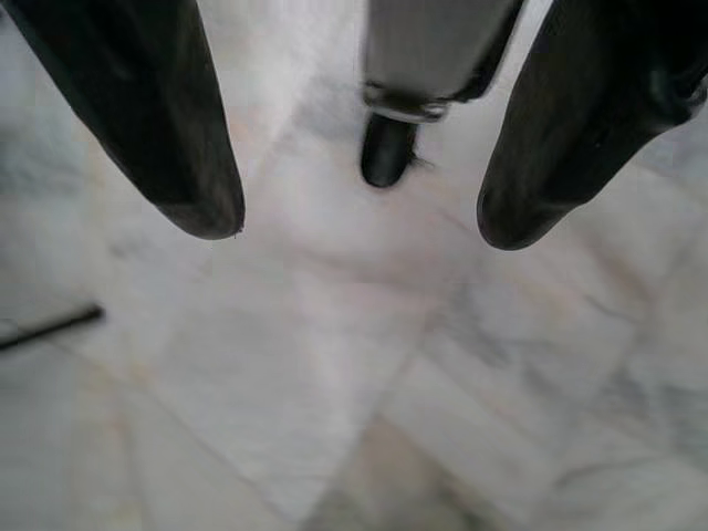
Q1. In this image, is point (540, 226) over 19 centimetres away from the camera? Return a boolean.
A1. false

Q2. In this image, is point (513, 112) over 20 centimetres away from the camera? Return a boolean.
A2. false

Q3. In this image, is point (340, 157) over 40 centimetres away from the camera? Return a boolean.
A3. true

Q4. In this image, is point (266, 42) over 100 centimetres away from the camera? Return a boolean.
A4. false

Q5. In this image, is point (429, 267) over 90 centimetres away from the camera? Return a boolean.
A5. false

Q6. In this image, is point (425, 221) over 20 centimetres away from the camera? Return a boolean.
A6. true

